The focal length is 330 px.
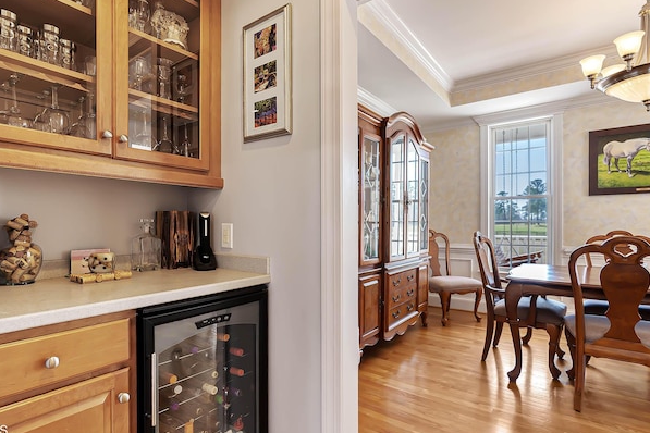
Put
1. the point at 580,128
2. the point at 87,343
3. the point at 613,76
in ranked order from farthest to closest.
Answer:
the point at 580,128
the point at 613,76
the point at 87,343

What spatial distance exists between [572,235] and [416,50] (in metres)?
2.79

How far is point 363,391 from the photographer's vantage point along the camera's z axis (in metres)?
2.32

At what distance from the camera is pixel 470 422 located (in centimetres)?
195

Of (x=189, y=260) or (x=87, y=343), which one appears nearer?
(x=87, y=343)

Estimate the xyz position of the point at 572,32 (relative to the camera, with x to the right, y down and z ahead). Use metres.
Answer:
(2.15, -1.60, 2.96)

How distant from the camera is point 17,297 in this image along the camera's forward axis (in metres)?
1.06

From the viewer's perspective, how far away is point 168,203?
71.0 inches

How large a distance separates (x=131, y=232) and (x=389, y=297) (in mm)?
2060

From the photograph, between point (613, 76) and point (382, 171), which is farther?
point (382, 171)

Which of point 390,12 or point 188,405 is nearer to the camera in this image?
point 188,405

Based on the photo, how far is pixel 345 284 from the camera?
1.32 m

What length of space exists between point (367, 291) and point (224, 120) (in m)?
1.66

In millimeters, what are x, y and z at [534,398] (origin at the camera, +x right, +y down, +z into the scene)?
(1381, 1207, 2226)

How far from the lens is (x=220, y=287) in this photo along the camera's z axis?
1.30 meters

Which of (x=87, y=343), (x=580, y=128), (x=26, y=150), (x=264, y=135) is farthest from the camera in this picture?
(x=580, y=128)

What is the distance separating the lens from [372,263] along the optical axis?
8.93 ft

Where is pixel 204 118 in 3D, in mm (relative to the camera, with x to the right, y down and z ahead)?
(-595, -484, 1641)

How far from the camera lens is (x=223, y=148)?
67.0 inches

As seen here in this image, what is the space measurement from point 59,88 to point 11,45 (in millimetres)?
183

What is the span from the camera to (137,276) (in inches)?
57.1

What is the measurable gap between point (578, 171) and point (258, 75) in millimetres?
4021

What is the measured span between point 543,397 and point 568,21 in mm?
2916
